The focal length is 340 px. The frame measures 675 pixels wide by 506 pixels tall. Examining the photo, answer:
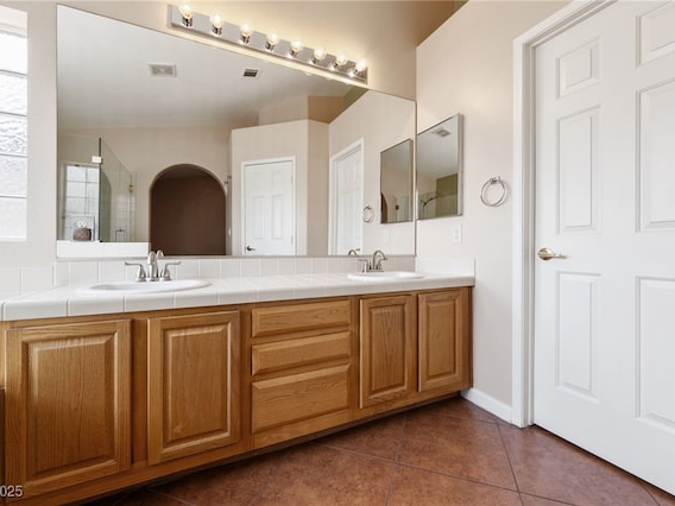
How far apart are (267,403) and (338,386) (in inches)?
14.2

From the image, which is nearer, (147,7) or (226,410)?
(226,410)

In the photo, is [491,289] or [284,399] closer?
[284,399]

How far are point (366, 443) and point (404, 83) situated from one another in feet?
7.95

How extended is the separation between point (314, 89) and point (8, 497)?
7.73ft

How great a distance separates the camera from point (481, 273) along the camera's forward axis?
2.08 metres

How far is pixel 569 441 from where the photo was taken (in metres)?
1.68

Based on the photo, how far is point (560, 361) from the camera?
5.69 feet

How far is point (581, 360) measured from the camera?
1636 millimetres

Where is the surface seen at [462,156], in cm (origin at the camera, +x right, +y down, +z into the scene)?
(81, -62, 220)

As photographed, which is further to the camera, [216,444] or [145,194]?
[145,194]

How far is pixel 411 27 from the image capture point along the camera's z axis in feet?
8.46

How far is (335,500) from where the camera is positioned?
1320mm

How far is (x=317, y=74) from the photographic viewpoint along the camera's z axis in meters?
2.24

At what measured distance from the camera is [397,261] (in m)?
2.52

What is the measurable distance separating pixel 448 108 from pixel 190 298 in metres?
2.02

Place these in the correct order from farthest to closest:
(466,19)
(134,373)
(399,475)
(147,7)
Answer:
(466,19)
(147,7)
(399,475)
(134,373)

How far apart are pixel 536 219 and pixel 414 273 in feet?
2.59

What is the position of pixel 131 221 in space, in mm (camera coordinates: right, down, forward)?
(-1054, -160, 1737)

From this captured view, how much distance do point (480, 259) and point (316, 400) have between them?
1263mm

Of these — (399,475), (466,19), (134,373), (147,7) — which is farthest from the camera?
(466,19)

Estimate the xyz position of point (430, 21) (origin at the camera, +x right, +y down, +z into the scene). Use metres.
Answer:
(0.73, -1.80, 2.66)

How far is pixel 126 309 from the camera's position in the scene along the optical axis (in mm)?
1224
